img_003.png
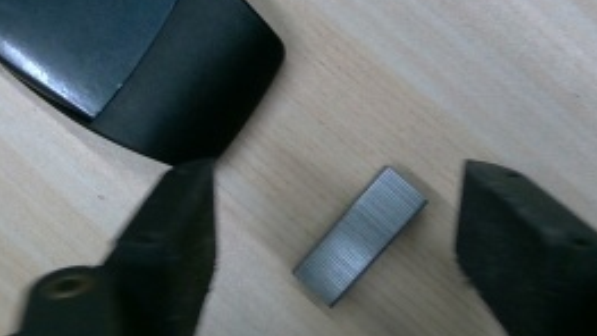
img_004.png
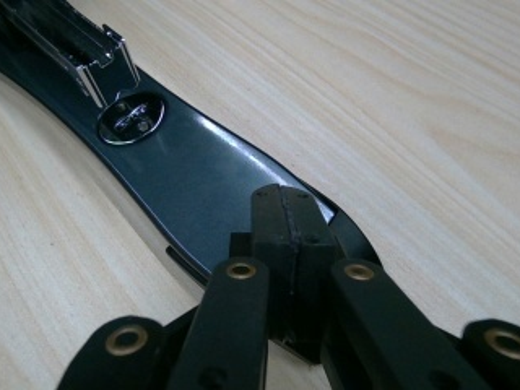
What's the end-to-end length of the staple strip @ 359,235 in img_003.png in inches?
~1.4 inches
